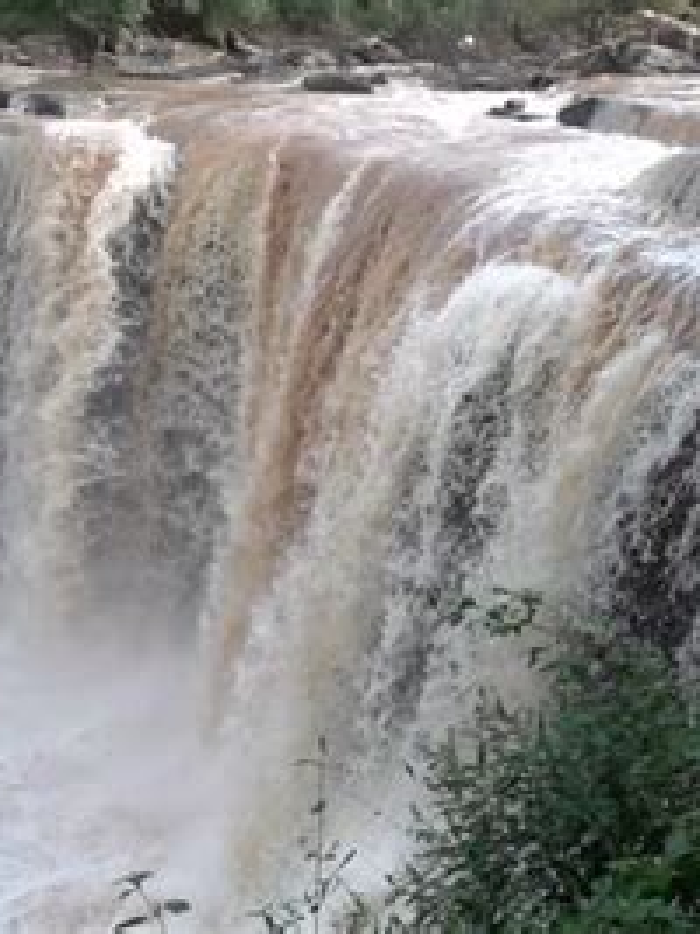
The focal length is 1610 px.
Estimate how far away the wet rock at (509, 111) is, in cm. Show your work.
Edges: (487, 111), (539, 118)
True size ≈ 36.7 cm
Size in pixels = √((539 − 487)² + (118 − 111)²) = 52 px
Distance = focal length × true size ÷ size in pixels = 1610 × 36.7 ÷ 52 = 1136.3 cm
